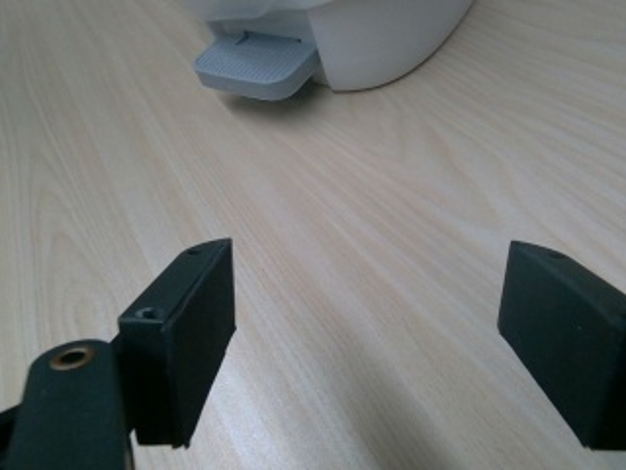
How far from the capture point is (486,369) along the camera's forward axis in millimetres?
140

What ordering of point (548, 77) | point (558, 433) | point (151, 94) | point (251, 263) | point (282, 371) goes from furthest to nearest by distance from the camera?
1. point (151, 94)
2. point (548, 77)
3. point (251, 263)
4. point (282, 371)
5. point (558, 433)

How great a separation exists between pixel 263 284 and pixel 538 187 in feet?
0.402

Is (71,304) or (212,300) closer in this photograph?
(212,300)

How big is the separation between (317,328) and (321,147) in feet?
0.317

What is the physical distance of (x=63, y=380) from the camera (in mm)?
61

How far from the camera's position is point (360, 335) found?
0.157 metres

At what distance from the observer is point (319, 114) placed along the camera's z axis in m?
0.232

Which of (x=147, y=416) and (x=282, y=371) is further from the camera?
(x=282, y=371)

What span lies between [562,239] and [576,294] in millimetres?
97

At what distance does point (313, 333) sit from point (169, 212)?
103 millimetres

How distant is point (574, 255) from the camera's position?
0.506ft

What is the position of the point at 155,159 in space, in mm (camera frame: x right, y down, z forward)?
(-89, -43, 243)

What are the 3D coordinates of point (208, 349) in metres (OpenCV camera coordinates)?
(-0.020, 0.022, 0.084)

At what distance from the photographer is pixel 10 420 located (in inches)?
2.49

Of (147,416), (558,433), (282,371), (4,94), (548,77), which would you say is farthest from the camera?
(4,94)

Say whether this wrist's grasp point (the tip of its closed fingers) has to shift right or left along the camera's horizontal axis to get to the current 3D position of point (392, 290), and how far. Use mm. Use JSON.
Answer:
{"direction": "right", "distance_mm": 18}

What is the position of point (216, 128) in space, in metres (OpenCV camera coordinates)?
(-0.055, -0.061, 0.246)

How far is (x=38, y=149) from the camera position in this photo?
277 mm

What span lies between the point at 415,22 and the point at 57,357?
8.27 inches

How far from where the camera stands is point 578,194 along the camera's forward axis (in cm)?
16.8

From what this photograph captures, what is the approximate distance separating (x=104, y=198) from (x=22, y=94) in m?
0.161

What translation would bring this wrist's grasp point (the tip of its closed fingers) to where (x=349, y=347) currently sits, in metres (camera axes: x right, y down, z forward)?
(0.001, 0.035, 0.044)

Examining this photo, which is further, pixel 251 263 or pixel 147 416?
pixel 251 263

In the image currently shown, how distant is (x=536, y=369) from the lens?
86 millimetres

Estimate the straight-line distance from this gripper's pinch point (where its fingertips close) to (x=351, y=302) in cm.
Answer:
5.7

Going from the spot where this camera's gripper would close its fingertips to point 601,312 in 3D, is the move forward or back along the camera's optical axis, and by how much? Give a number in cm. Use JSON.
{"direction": "back", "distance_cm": 4.4}
